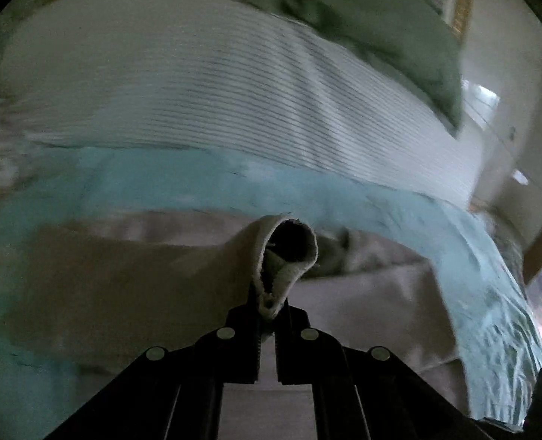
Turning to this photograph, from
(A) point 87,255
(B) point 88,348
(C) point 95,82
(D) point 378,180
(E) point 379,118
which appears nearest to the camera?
(B) point 88,348

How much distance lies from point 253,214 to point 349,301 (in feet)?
0.667

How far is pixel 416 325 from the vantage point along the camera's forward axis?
257mm

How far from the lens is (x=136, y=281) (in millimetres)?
186

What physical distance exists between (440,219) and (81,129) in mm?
922

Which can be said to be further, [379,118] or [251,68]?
[379,118]

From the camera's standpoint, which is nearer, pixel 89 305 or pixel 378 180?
pixel 89 305

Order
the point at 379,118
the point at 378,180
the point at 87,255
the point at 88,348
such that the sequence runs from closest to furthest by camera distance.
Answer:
the point at 88,348, the point at 87,255, the point at 379,118, the point at 378,180

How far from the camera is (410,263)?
1.106ft

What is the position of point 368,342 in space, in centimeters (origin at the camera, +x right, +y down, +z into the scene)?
(12.4, 15.3, 24.1)

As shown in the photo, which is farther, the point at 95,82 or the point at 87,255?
the point at 95,82

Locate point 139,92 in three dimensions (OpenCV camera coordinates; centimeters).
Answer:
(-24.3, -24.1, 32.9)

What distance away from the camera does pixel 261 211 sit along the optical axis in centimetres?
38.7

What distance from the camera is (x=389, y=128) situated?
0.455 metres

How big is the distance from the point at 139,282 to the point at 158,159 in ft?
0.917

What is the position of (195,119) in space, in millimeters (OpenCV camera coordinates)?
(-140, -188, 383)

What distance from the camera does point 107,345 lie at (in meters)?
0.157

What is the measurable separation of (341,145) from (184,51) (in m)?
0.362

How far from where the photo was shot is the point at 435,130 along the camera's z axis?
1.633 feet

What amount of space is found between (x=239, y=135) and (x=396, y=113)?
0.367m

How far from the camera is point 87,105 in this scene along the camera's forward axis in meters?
0.316

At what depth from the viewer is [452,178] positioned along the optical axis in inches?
24.06

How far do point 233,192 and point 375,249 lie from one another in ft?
0.851
